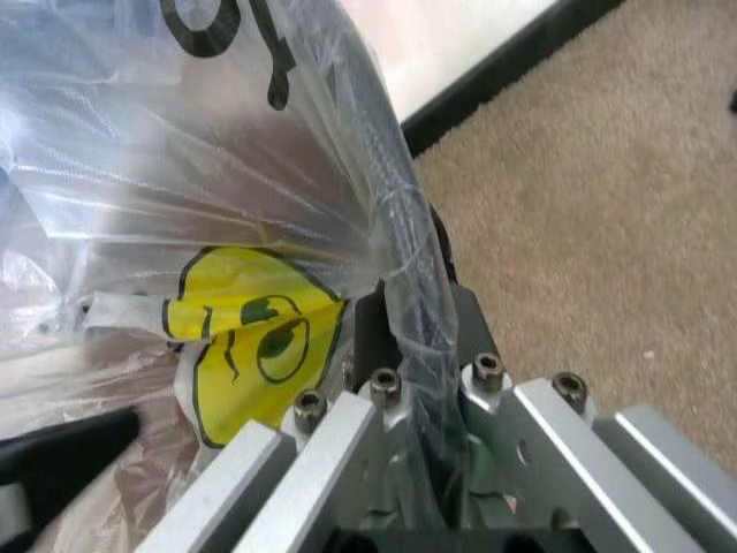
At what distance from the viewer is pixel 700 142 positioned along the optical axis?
384 mm

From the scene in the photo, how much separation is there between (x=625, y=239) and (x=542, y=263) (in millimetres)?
81

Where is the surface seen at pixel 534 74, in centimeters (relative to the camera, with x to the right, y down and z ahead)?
(22.3, -20.3, 48.9)

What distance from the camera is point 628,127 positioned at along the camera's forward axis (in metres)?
0.419

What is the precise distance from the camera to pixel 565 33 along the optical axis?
477 millimetres

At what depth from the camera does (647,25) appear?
451 millimetres

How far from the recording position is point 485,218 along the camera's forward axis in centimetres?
44.9

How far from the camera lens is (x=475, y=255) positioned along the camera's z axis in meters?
0.438

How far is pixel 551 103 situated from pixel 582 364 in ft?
0.832

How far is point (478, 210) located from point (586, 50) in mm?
214

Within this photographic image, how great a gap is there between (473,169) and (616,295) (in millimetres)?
194

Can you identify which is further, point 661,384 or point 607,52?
point 607,52

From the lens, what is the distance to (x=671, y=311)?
0.344 m

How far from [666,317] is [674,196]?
102 millimetres

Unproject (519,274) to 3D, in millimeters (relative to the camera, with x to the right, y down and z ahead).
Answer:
(170, -4, 410)

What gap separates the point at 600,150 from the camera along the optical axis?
0.422 meters

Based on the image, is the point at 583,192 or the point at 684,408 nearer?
the point at 684,408

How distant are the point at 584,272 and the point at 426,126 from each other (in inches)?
9.25

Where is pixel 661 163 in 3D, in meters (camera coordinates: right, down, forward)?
(0.315, -0.093, 0.392)

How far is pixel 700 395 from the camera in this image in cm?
31.6

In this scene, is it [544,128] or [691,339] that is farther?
[544,128]
